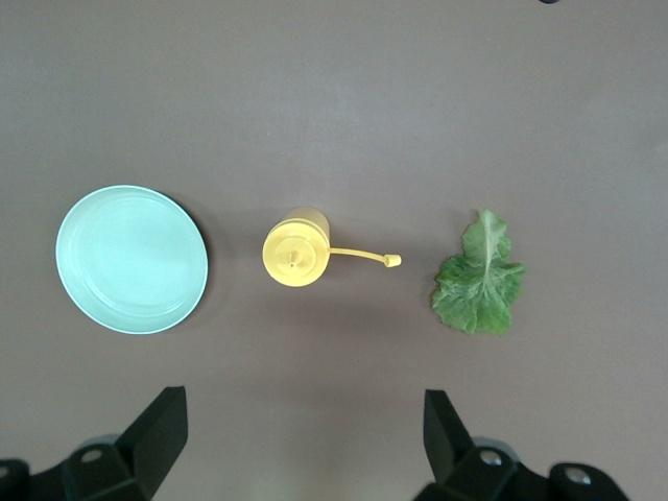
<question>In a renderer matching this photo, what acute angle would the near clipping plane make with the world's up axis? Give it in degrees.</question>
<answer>79</answer>
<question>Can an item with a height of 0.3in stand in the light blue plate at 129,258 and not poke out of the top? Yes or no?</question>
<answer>yes</answer>
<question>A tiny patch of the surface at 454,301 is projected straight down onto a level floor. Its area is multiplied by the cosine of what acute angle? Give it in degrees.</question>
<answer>15</answer>
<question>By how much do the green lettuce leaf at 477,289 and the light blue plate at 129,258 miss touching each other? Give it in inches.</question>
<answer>11.8</answer>
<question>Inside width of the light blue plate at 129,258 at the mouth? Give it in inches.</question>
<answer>7.2</answer>
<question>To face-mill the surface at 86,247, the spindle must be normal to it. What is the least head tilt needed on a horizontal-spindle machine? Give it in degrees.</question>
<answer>73</answer>
